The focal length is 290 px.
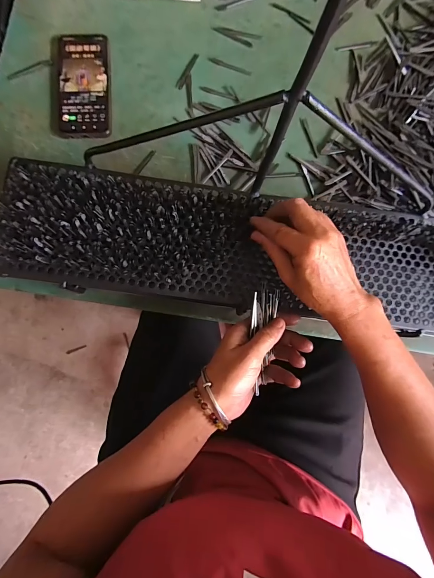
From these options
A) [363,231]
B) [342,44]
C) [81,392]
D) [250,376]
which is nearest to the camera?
[250,376]

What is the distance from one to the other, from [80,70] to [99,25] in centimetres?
8.4

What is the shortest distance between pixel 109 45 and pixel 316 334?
0.533 metres

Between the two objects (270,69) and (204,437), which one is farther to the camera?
(270,69)

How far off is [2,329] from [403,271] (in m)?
1.167

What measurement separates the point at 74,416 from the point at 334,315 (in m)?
0.958

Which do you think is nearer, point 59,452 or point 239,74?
point 239,74

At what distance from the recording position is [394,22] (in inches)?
18.72

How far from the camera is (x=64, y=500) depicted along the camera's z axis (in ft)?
0.946

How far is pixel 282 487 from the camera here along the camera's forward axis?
329mm

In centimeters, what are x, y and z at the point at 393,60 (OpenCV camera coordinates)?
(27.9, -36.1, 46.3)

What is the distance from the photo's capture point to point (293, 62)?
45.9 cm

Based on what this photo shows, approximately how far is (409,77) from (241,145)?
292 millimetres

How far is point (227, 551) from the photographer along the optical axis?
21.5cm

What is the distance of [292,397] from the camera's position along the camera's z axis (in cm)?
44.3

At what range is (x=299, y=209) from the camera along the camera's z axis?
0.941 ft

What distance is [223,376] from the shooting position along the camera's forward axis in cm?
27.4

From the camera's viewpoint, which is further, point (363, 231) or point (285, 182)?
point (285, 182)

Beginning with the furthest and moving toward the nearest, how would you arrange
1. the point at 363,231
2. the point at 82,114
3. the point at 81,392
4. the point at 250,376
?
the point at 81,392 > the point at 82,114 > the point at 363,231 > the point at 250,376

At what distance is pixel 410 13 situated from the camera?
478mm

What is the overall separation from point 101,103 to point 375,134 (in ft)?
1.356

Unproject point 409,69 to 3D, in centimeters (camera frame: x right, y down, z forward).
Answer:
(30.2, -34.4, 46.0)

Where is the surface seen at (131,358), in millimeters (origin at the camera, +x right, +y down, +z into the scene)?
(-141, 116, 483)
